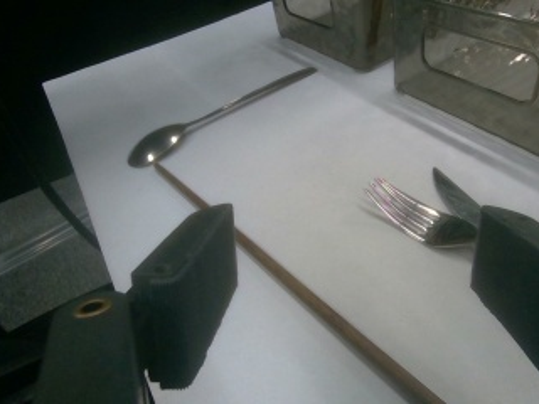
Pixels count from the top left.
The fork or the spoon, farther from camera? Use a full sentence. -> From the camera's viewpoint, the farther of the fork and the spoon is the spoon.
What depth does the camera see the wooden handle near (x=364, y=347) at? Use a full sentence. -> The wooden handle near (x=364, y=347) sits 6.3 in from the camera.
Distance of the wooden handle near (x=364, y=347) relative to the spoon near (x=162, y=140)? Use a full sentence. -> Measured point to point, the spoon near (x=162, y=140) and the wooden handle near (x=364, y=347) are 8.9 in apart.
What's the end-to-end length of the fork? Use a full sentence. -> A ruler laid along the fork would read about 2.6 in.
